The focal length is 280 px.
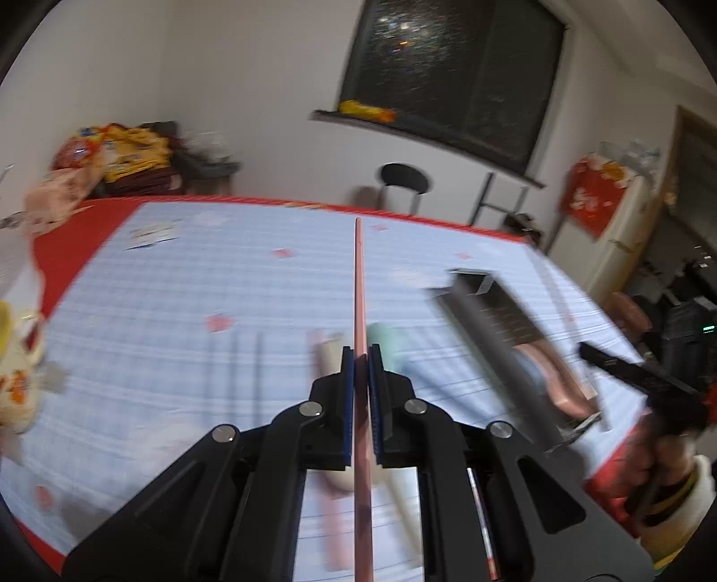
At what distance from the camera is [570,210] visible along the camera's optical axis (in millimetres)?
1516

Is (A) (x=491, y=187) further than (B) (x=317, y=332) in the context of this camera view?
Yes

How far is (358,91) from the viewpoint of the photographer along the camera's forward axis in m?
1.09

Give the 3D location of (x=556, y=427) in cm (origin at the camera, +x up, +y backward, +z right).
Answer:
(-13.9, -19.4, 19.6)

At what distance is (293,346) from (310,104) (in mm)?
1151

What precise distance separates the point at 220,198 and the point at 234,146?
2.397 feet

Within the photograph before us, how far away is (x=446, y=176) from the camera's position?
4.494ft

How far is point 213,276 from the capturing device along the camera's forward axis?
310 mm

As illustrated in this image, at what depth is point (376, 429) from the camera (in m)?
0.07

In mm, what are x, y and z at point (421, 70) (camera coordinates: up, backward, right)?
(1130, -1079, 331)

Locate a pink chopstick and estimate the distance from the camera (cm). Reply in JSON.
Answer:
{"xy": [358, 287], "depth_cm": 16.3}

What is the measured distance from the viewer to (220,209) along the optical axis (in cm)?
46.1

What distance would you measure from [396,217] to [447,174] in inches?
37.63

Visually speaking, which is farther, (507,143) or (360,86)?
(507,143)

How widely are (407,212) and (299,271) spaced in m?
1.15

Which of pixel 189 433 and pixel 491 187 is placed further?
pixel 491 187

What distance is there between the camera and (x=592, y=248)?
135.9 centimetres

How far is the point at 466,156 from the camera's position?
131.8 cm
